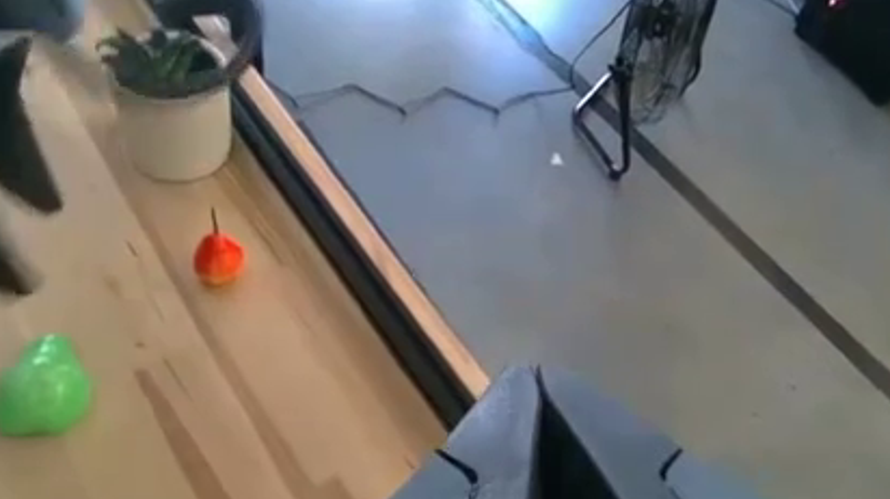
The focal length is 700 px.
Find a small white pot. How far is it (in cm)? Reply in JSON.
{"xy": [173, 128], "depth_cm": 46.3}
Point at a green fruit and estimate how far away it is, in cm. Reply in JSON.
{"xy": [39, 396], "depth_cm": 36.6}
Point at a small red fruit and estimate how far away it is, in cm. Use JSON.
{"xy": [217, 253], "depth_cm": 44.4}
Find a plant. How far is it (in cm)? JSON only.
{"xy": [154, 63], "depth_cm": 45.8}
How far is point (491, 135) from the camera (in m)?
1.935
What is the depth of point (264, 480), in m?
0.388
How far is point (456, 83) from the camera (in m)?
2.043
